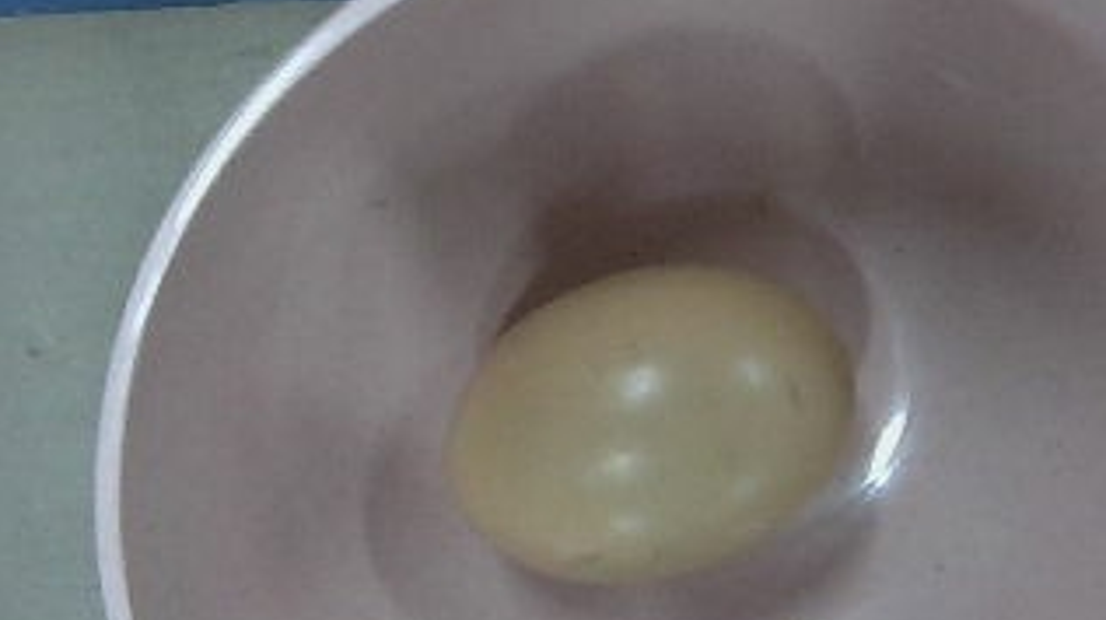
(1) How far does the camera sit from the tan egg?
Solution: Looks like 217 millimetres.
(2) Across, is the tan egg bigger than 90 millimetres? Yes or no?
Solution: no
